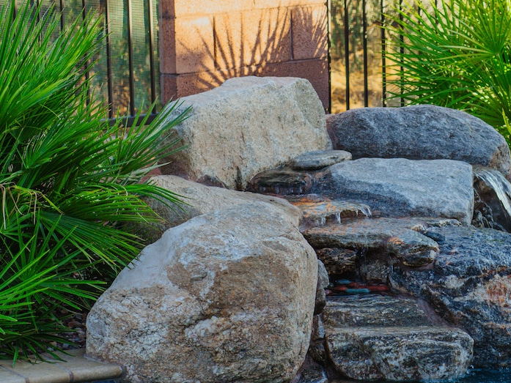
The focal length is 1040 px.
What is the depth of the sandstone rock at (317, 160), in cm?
544.9
